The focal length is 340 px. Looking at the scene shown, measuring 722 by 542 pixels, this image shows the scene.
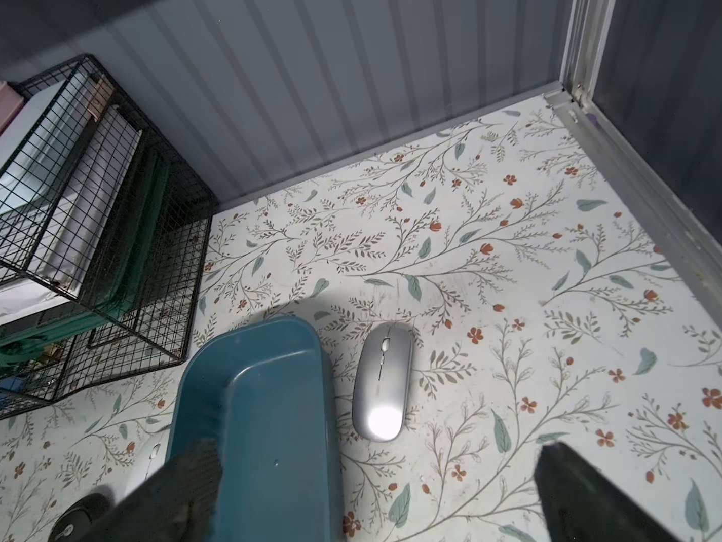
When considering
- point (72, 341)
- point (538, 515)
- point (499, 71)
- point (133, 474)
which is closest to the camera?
point (538, 515)

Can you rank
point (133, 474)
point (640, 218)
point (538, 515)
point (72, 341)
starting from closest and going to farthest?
point (538, 515) → point (640, 218) → point (133, 474) → point (72, 341)

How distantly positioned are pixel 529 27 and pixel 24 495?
87.7cm

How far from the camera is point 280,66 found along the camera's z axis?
0.469 meters

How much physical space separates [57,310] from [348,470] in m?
0.359

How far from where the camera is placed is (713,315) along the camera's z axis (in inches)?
11.97

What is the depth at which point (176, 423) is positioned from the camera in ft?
1.206

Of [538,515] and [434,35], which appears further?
[434,35]

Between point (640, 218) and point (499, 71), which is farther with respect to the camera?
point (499, 71)

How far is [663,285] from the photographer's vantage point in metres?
0.328

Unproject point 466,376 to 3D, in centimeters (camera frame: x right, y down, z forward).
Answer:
(11.1, 10.2, 35.3)

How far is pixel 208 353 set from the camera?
0.400m

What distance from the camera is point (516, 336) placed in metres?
0.353

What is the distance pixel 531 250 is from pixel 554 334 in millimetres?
99

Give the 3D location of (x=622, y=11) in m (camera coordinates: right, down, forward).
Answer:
(0.323, -0.298, 0.395)

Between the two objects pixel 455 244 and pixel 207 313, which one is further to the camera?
pixel 207 313

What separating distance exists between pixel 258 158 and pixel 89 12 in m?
0.243

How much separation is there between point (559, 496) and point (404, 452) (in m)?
0.279

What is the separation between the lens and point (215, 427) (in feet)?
1.327

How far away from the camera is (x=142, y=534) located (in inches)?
2.80

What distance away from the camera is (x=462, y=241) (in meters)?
0.432

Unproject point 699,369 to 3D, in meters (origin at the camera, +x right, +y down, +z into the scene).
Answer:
(0.302, 0.082, 0.287)

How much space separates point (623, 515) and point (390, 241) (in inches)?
16.32
